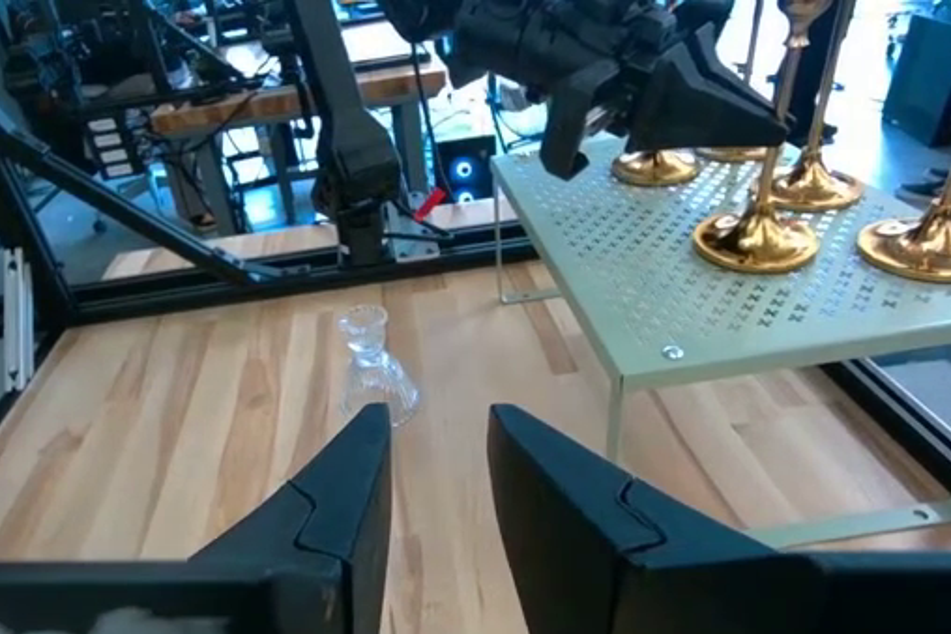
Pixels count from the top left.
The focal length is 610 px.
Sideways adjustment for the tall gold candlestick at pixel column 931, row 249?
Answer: 274 millimeters right.
